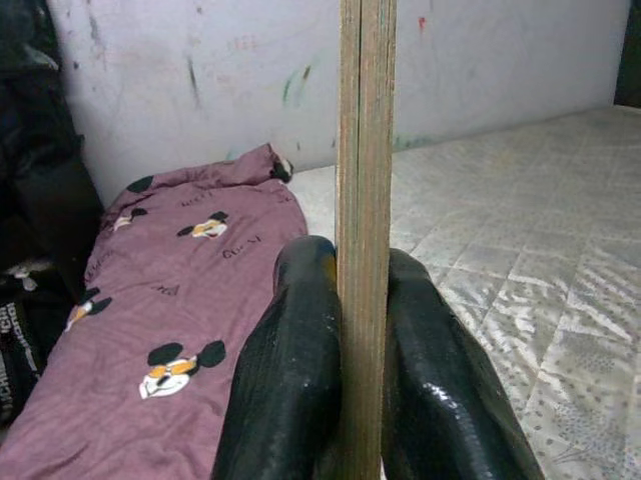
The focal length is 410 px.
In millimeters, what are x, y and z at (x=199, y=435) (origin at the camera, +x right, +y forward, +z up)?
(-150, 495, -239)

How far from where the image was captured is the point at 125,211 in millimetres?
1183

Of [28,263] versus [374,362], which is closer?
[374,362]

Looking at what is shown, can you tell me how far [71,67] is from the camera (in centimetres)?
114.6

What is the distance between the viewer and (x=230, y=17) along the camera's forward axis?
1162 mm

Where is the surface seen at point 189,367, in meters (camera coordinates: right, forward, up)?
(-0.199, 0.608, -0.191)

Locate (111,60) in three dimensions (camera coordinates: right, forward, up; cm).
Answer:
(-60.1, 115.4, 51.3)

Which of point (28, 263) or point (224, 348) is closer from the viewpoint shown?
point (224, 348)

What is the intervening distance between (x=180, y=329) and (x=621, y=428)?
24.53 inches

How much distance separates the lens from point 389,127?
7.3 cm

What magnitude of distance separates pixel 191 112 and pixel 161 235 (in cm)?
45.2

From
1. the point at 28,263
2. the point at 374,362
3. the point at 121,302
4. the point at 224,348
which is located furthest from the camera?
the point at 28,263

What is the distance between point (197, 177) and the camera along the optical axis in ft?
4.135

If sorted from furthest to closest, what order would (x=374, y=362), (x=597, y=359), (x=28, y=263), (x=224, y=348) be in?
(x=28, y=263) > (x=224, y=348) > (x=597, y=359) > (x=374, y=362)

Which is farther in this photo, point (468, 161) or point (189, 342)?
point (468, 161)

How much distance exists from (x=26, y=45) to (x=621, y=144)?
1.627m

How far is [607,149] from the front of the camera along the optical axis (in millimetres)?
1131

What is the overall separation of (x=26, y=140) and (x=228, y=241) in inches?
19.26

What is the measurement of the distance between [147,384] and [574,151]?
122.5 cm

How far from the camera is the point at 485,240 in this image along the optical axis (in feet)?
2.668

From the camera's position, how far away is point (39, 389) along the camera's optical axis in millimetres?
638

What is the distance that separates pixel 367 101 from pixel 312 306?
0.123 feet

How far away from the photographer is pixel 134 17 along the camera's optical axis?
3.681 ft
